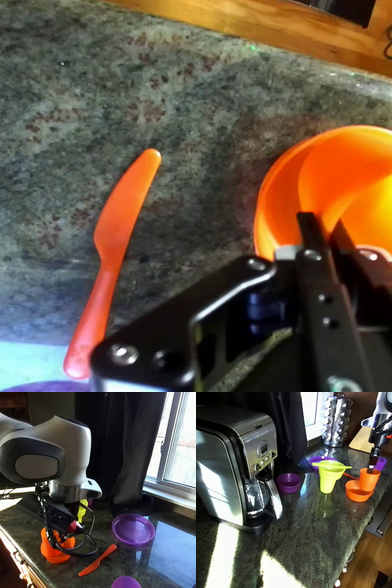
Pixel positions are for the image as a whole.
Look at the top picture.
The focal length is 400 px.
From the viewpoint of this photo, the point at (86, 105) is 24.9 cm away.
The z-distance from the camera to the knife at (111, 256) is 27.2 cm.
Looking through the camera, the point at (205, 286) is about 11.0 cm away.
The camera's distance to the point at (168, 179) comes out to 26.5 cm.
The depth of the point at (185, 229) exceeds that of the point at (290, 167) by 5.3 cm.
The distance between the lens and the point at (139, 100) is 25.0 cm.
